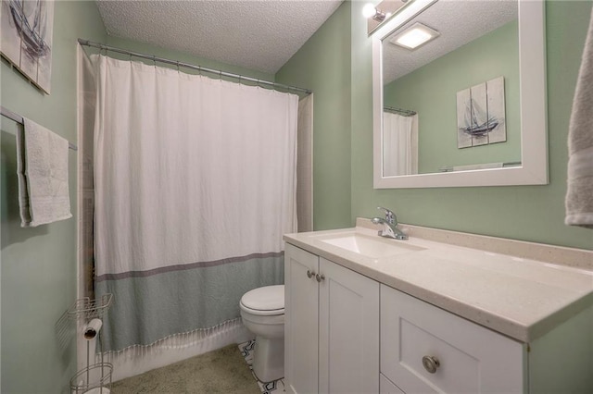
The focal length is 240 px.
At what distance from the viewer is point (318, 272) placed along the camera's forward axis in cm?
99

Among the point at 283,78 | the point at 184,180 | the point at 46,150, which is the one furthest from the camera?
the point at 283,78

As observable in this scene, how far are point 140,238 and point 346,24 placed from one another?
1951 mm

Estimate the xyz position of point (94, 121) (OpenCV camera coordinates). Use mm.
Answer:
(-1239, -462, 1457)

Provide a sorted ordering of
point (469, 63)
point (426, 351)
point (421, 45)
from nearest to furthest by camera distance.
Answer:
1. point (426, 351)
2. point (469, 63)
3. point (421, 45)

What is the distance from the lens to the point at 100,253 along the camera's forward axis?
1385 millimetres

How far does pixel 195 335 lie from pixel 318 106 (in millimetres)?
1947

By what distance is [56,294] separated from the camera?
1031 millimetres

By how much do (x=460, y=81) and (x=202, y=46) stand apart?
2.10 m

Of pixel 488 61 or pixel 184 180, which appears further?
pixel 184 180

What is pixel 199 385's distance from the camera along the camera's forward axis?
1.42 metres

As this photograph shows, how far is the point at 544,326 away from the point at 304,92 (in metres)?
2.03

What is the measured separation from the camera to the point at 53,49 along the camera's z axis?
1014mm

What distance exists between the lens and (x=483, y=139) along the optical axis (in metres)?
0.97

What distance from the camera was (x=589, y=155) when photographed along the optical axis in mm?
406

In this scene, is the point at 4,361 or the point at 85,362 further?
the point at 85,362

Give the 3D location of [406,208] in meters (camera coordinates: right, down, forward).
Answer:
(0.58, 0.06, 1.26)

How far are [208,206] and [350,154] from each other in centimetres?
105

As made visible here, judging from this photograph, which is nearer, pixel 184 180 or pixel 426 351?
pixel 426 351

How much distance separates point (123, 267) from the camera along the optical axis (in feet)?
4.74

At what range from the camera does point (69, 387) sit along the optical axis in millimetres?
1184

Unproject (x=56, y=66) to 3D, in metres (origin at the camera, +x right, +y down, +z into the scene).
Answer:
(-1.07, -0.59, 1.06)

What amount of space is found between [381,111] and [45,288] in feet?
5.85
